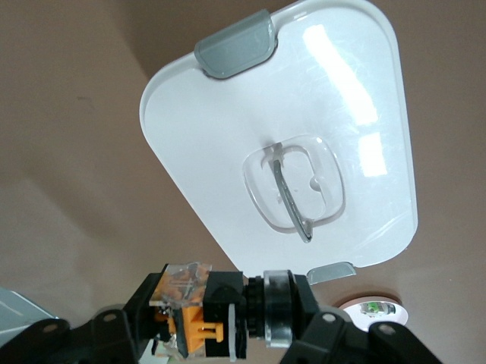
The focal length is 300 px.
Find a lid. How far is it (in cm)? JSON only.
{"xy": [342, 114], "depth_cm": 26.4}
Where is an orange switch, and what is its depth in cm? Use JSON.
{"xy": [199, 327], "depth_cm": 12.4}
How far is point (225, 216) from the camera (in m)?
0.346
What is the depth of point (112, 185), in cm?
51.4
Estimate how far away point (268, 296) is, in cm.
13.0
